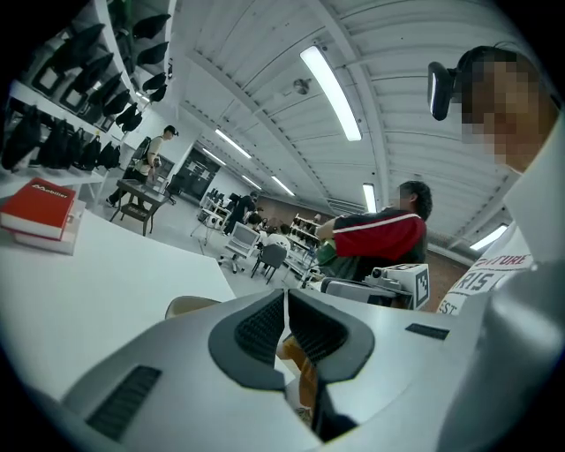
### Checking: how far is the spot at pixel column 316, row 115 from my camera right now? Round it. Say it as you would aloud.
One hundred seventy-one centimetres.

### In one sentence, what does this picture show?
It shows a wide-angle view past a pair of dark gripper jaws into a busy workspace with people, desks and ceiling lights.

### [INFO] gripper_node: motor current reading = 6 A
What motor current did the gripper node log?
The logged motor current was 6 A.

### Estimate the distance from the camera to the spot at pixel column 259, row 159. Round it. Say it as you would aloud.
Four hundred thirty-three centimetres.

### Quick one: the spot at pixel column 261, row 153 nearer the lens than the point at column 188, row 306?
No.

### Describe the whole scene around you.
I'm in a bright workshop or lab with a white ribbed ceiling and long strip lights, and my dark gripper jaws are in front of me. Several people are standing or working around desks and chairs, and one close by on the right wears a head-mounted device. Rows of dark objects hang on the left, above a white table holding a red box or book.

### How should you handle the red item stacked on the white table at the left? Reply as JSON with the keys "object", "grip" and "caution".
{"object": "red box or book", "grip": "close the jaws gently on opposite edges and keep it level", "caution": "avoid dragging the item underneath along with it"}

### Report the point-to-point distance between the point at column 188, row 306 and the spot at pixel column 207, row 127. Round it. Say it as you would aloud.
Four hundred seventy-nine centimetres.

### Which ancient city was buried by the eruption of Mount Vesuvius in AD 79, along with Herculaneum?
Pompeii

